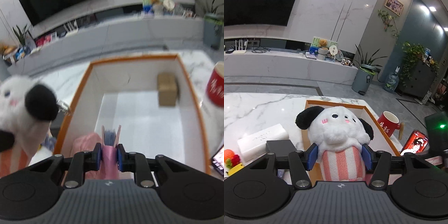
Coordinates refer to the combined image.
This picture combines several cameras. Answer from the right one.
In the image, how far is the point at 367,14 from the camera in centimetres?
151.7

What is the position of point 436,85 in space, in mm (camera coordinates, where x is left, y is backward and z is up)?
(-3321, -3247, 909)

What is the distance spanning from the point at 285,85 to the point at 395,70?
2.110 m

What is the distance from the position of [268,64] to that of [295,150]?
1.464m

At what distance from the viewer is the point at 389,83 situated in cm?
235.1

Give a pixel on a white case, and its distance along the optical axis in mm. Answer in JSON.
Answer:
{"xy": [261, 138], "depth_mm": 300}

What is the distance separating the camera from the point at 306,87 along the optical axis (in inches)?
60.17

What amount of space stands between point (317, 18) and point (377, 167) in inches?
73.45

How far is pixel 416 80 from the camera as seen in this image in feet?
7.842

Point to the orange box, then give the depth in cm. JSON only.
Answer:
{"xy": [382, 134], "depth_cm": 36.1}

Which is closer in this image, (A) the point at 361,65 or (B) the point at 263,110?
(B) the point at 263,110

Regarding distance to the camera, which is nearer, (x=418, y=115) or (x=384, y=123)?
(x=384, y=123)

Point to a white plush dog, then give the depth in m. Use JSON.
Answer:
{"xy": [339, 131], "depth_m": 0.124}

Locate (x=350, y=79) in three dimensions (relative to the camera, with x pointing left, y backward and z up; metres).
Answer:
(-0.222, -1.937, 0.501)

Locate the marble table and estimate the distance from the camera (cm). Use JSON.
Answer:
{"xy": [246, 111], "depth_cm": 38.7}

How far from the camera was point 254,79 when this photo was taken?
130.4cm

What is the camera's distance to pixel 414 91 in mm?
2632

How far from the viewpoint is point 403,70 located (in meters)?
2.294

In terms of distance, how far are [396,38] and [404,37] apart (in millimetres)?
218

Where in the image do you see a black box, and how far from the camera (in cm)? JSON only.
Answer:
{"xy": [280, 148], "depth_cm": 28.0}

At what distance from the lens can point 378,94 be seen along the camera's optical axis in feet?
7.040

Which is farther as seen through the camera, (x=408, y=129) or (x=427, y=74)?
(x=427, y=74)
